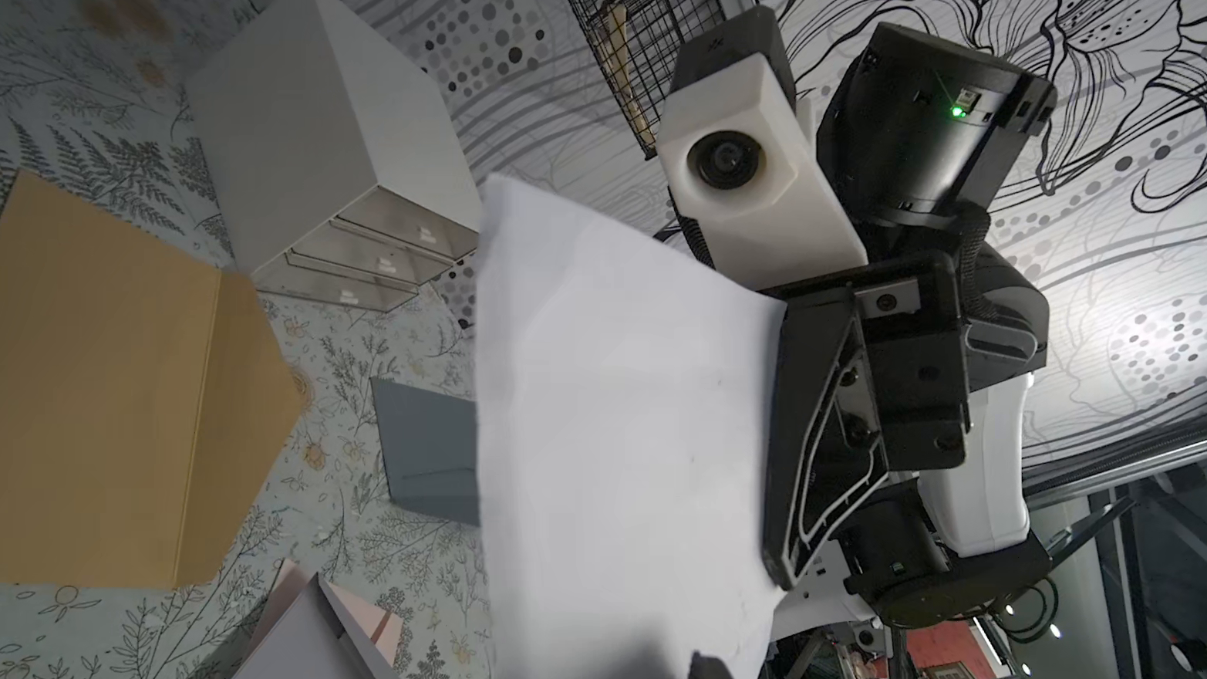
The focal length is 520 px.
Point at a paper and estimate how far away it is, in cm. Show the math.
Location: (103, 423)
Edges: (37, 583), (176, 249)
Span in pixels = √((176 - 37)² + (583 - 249)²) = 362 px
True span ≈ 21.4 cm
Depth = focal length · true span / span in pixels = 520 · 21.4 / 362 = 30.7 cm
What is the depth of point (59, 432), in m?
0.28
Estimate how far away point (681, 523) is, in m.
0.10
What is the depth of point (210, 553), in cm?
31.0
